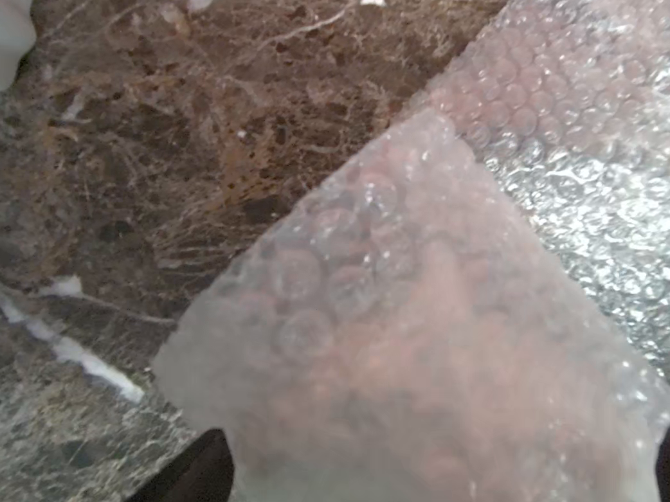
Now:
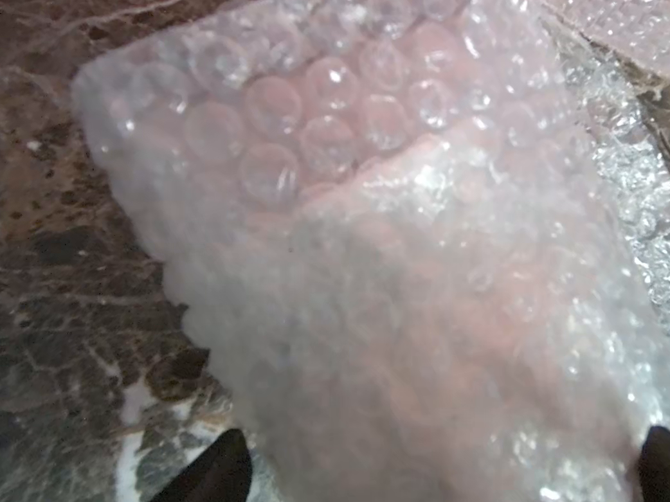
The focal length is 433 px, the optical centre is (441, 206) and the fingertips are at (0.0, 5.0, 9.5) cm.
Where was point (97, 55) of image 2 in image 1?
[282, 64]
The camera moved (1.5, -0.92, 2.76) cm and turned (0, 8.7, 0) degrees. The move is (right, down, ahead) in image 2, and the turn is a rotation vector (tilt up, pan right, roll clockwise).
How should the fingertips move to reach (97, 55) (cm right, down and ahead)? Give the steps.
Same point in image 1: (282, 64)
Lens distortion: small
With the camera's turn undone = (282, 64) rotated by (0, -8.7, 0) degrees = (202, 54)
Parallax in x = 202 - 97 = 105 px
Pixels from centre = 202 - 441 = -239 px
Depth = (focal length * move right - pixels from centre * move ahead) / parallax = (433 * 1.5 - (-239) * 2.76) / 105 = (649.5 - (-659.64)) / 105 = 1309.14 / 105 = 12.5 cm
Right of the camera ~ -10.0 cm
Down from the camera ~ -4.1 cm
From the fingertips = (right, down, depth) - fingertips = (-10.0, -4.1, 12.5) - (0.0, 5.0, 9.5) = (-10.0, -9.1, 3.0) cm
Between the fingers? no
